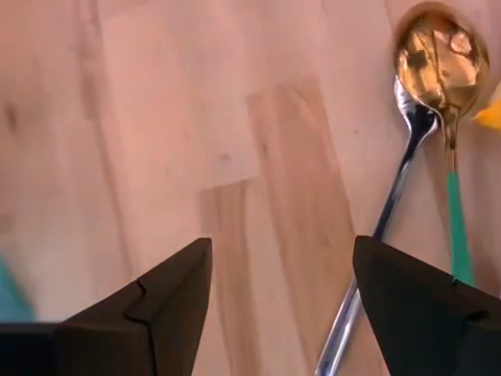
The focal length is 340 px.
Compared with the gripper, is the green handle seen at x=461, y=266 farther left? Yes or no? No
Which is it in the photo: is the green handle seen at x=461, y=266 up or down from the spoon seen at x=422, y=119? Down
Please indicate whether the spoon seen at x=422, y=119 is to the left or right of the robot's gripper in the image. Right
